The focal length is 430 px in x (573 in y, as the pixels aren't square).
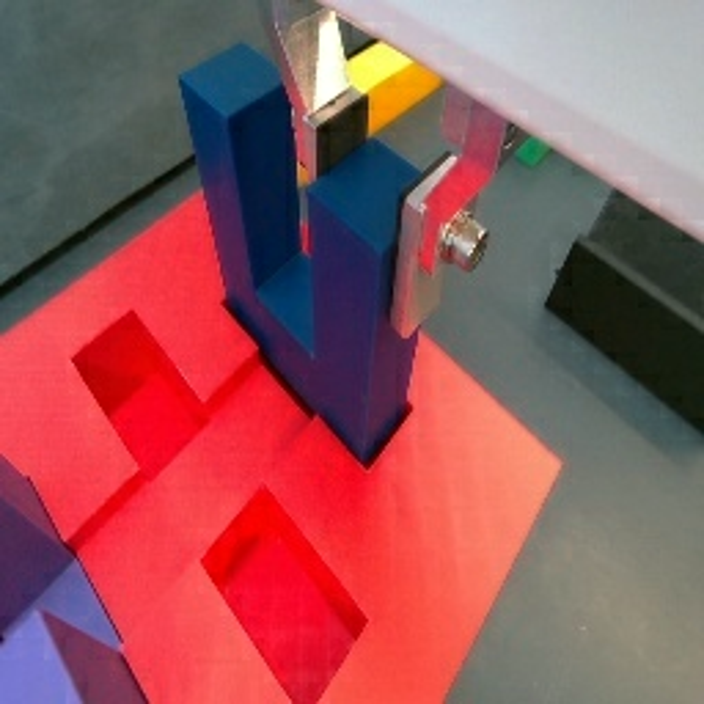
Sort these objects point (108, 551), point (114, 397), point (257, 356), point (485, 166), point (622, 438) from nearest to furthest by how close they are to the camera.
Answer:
point (485, 166) < point (108, 551) < point (257, 356) < point (114, 397) < point (622, 438)

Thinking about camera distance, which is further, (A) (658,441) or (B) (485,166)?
(A) (658,441)

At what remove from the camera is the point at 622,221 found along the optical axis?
0.314 m

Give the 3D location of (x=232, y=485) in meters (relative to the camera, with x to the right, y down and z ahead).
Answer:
(-0.050, 0.044, 0.194)

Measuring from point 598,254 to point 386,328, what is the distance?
0.190 m

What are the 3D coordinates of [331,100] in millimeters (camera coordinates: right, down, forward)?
(-4, -59, 132)

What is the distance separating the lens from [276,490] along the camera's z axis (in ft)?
0.603

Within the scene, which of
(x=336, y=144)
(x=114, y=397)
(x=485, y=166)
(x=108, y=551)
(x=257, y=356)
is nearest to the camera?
(x=485, y=166)

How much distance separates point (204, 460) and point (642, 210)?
0.321m

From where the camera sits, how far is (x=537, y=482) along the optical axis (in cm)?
19.0

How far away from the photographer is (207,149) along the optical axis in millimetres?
168

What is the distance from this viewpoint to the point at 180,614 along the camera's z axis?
160mm

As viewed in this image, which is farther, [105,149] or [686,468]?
[105,149]

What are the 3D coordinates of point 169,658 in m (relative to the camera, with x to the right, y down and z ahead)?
(-0.063, 0.082, 0.154)

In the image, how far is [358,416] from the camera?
17.7 cm

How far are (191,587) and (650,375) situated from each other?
11.16 inches

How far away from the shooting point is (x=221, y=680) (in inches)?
5.97

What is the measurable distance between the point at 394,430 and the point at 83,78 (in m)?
0.296

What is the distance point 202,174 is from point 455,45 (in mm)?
137

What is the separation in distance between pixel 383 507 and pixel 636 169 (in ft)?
0.465

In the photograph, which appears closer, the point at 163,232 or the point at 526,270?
the point at 163,232

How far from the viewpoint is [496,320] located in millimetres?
301

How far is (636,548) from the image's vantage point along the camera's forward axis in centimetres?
23.3
